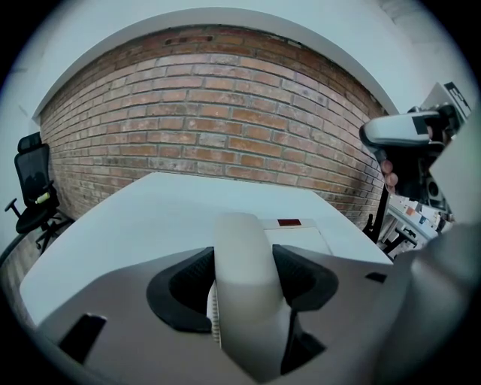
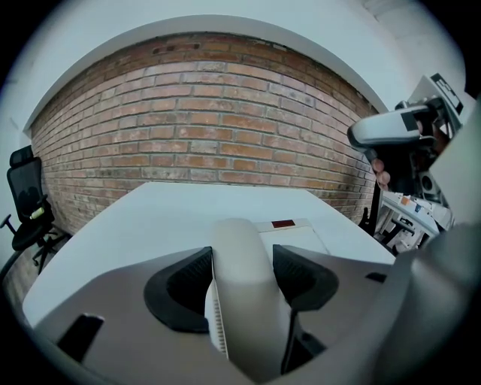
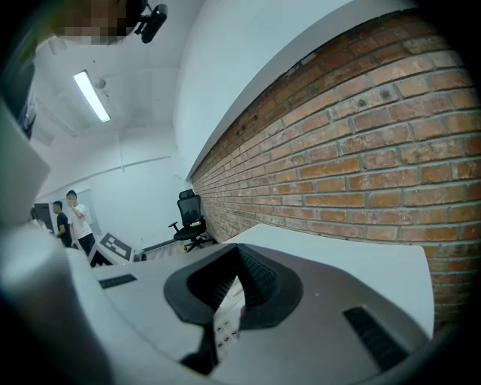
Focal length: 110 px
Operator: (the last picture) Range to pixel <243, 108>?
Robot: 52.8 cm.
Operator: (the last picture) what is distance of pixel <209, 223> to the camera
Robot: 211.9 cm.
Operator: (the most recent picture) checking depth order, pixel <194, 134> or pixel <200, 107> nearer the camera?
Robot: Pixel <200, 107>.
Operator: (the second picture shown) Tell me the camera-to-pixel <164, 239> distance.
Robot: 19.7 cm.
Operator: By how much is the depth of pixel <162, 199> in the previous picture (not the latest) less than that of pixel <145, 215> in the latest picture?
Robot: 183.8 cm.
